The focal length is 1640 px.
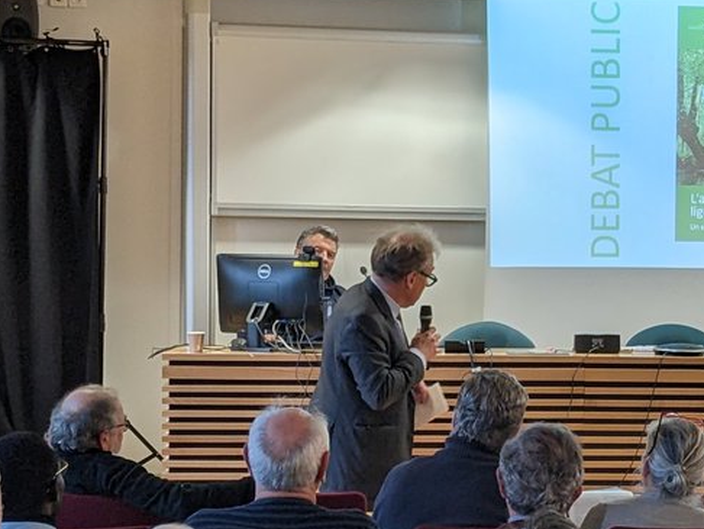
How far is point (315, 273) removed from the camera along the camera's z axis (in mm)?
8018

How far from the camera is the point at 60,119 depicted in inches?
390

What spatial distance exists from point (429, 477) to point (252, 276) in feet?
11.0

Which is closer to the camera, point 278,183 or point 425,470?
point 425,470

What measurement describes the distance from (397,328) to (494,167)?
3.78 meters

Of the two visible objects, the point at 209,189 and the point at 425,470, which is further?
the point at 209,189

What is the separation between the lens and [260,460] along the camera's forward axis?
4.21m

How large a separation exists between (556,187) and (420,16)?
134 centimetres

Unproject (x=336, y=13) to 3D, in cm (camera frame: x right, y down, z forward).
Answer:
(-8, -150, 1005)

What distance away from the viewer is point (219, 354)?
7666mm

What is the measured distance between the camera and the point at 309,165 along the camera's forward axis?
989cm

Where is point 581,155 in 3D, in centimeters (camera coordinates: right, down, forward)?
(137, -65, 974)

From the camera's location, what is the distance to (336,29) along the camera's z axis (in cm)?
995

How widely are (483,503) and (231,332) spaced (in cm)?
379

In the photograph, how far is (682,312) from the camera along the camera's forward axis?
1002cm

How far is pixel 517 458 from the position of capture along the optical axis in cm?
424

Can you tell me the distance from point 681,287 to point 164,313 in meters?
3.16

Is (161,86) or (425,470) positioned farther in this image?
(161,86)

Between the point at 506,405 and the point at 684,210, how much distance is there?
17.1 ft

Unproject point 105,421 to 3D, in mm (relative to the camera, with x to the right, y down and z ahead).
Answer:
(-755, 484, 5137)

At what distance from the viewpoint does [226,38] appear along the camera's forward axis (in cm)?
994
